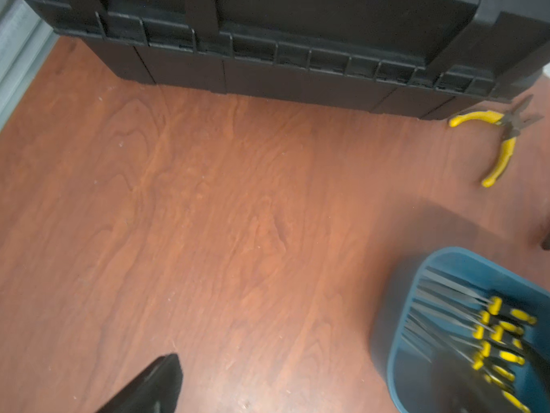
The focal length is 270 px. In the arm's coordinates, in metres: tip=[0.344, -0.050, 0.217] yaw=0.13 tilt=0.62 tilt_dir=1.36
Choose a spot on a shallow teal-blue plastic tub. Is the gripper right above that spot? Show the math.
Shallow teal-blue plastic tub: pixel (403, 368)
Spot straight below the gripper: (264, 280)
Offset right in the picture ≈ 0.164 m
Offset up in the picture ≈ -0.100 m
Picture right, in the arm's axes = (cos(yaw), sin(yaw)) = (cos(0.13), sin(0.13)) = (0.992, 0.130)
Picture up, in the arm's axes = (-sin(yaw), cos(yaw)) = (-0.130, 0.992)
Move = offset right × picture right + offset up × picture up = 0.164 × (0.992, 0.130) + (-0.100) × (-0.130, 0.992) = (0.176, -0.078) m
Goal = tip + move = (0.344, -0.050) + (0.176, -0.078) = (0.520, -0.128) m
Length of the move = √(0.176² + (-0.078)²) = 0.193 m
Lined up (within 0.02 m)? 0.193 ≥ 0.02, so no
